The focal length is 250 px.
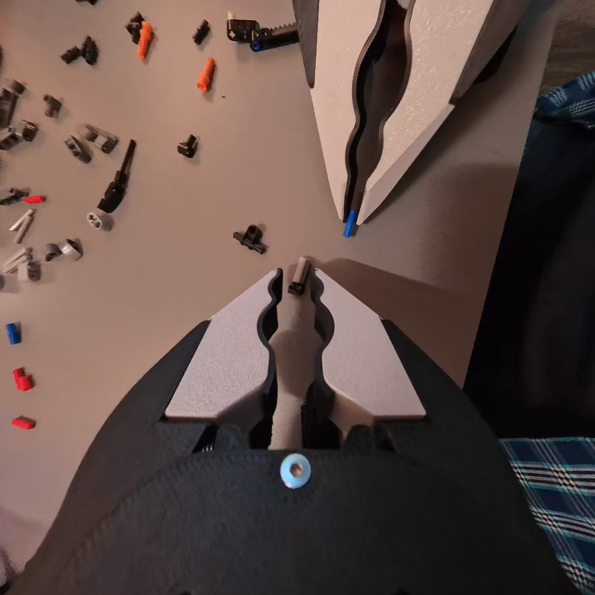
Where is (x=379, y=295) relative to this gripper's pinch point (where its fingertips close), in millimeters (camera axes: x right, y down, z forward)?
(50, 14, 2)

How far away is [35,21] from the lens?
218 mm

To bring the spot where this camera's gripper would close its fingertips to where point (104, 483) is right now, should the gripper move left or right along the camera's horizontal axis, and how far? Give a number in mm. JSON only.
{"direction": "left", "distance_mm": 39}

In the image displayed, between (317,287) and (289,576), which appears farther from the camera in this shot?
(317,287)

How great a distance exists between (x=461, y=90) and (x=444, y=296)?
0.098 meters

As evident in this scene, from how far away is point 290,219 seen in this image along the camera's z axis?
0.548 feet

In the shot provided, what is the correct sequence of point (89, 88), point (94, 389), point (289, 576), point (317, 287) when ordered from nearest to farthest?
1. point (289, 576)
2. point (317, 287)
3. point (94, 389)
4. point (89, 88)

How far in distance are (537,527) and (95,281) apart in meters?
0.244

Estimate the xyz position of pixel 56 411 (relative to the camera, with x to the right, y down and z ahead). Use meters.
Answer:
(-0.173, 0.082, 0.179)

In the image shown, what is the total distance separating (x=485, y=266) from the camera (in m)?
0.146

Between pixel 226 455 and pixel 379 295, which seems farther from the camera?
pixel 379 295

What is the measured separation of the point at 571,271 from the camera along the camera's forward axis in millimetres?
119

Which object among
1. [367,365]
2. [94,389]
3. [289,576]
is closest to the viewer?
[289,576]

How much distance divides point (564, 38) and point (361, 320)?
1503 mm

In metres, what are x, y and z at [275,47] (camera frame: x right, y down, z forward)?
(-0.016, -0.181, 0.181)

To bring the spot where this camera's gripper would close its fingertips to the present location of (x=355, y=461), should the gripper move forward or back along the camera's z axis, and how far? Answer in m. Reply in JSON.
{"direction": "back", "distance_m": 0.101}

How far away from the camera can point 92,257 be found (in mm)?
187

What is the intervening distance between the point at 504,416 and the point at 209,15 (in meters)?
0.339

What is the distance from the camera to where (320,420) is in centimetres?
15.0

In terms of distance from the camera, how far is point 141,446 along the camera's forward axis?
5.7cm

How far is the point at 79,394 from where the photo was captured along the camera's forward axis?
178 millimetres

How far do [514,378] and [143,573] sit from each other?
0.169 metres

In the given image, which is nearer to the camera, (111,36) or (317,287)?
(317,287)

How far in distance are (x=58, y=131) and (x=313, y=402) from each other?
0.290 meters

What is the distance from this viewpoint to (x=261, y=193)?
0.172 metres

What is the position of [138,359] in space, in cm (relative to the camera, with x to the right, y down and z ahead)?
(-11.1, 4.3, 17.4)

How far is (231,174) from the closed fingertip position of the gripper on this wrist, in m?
0.089
